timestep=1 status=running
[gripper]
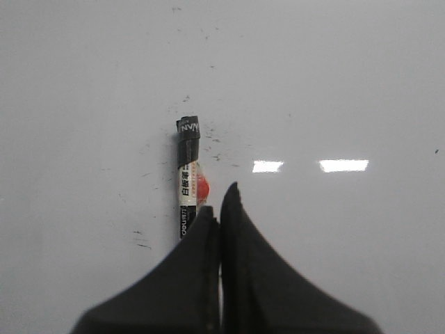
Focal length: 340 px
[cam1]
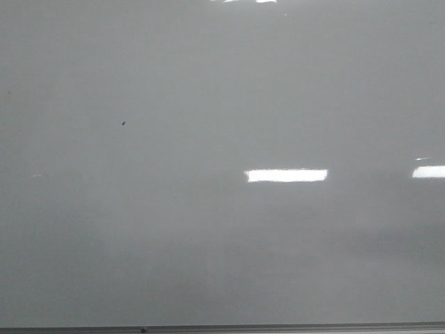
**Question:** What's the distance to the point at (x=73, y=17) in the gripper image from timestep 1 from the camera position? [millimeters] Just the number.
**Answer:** 331

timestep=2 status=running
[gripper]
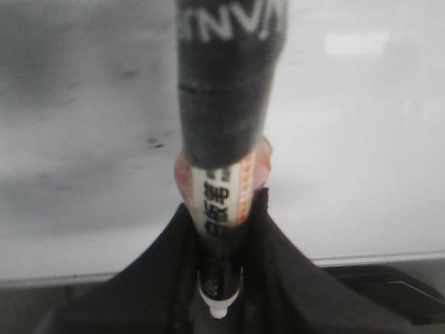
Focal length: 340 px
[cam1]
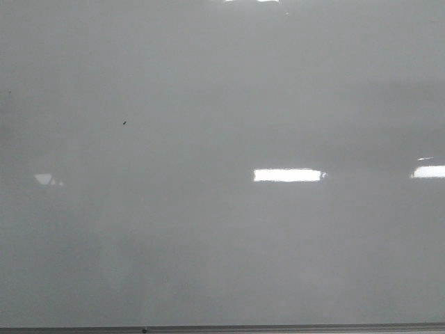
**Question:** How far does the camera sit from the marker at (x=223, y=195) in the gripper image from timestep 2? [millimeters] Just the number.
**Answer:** 86

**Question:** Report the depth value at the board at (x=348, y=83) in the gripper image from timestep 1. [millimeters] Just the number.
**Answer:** 337

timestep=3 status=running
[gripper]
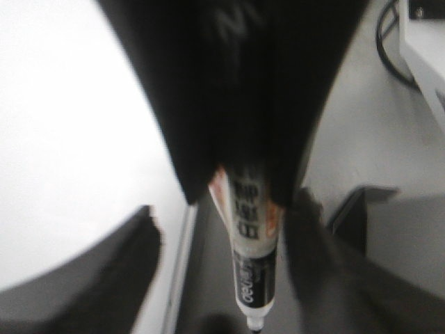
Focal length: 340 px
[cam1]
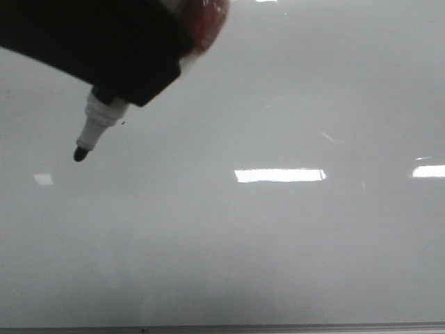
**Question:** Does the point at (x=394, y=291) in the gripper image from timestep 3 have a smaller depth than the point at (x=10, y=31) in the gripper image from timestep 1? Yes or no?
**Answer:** yes

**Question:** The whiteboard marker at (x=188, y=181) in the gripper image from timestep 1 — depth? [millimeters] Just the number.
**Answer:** 296

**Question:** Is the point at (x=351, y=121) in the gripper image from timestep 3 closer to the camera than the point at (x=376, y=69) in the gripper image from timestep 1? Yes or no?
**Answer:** no

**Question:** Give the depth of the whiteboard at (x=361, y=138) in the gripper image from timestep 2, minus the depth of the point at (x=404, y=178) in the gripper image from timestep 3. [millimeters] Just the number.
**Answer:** -880

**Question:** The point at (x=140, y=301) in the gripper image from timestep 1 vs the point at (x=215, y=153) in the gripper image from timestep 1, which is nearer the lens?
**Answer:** point at (x=140, y=301) in the gripper image from timestep 1

